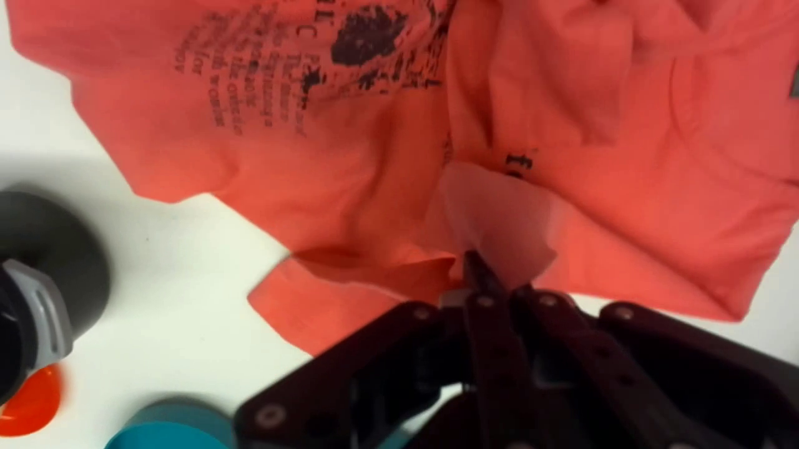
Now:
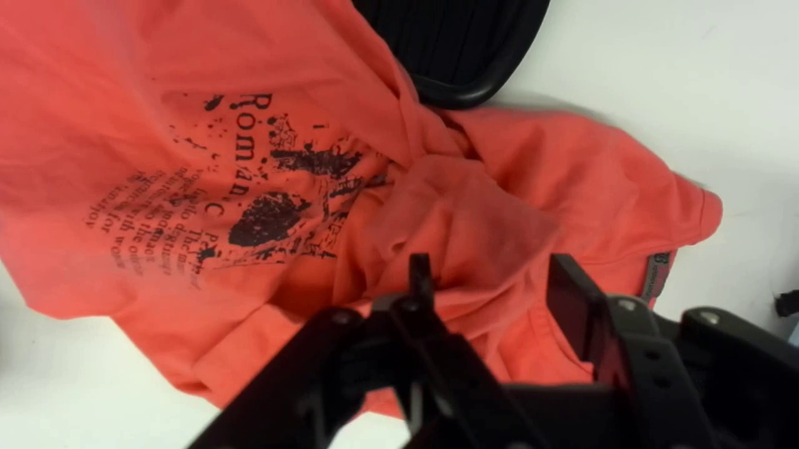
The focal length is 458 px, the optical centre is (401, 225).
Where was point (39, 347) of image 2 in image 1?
[154, 243]
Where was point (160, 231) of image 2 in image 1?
[254, 62]
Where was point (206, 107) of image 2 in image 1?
out of view
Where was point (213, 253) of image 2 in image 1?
[318, 78]
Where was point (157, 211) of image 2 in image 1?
[246, 42]
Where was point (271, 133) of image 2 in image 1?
out of view
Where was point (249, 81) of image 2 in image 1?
out of view
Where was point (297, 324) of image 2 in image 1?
[415, 163]
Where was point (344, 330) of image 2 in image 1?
on the gripper
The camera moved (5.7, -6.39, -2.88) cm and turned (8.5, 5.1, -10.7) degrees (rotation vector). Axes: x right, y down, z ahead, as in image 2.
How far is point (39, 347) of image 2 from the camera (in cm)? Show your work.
In image 1: (154, 243)
Lens distortion: small
Without the rotation = (154, 243) rotated by (-8.5, -5.1, 10.7) degrees = (90, 261)
Disparity in y = 261 - 347 = -86 px
Pixels from centre = 261 - 225 = 36 px
Depth = (focal length * move down - pixels from centre * move ahead) / disparity = (458 * (-6.39) - 36 * (-2.88)) / (-86) = (-2926.62 - (-103.68)) / (-86) = -2822.94 / (-86) = 32.8 cm
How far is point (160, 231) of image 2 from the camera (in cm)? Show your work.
In image 1: (254, 62)
Lens distortion: small
Without the rotation = (254, 62) rotated by (-8.5, -5.1, 10.7) degrees = (242, 104)
Disparity in y = 104 - 231 = -127 px
Pixels from centre = 104 - 225 = -121 px
Depth = (focal length * move down - pixels from centre * move ahead) / disparity = (458 * (-6.39) - (-121) * (-2.88)) / (-127) = (-2926.62 - 348.48) / (-127) = -3275.1 / (-127) = 25.8 cm
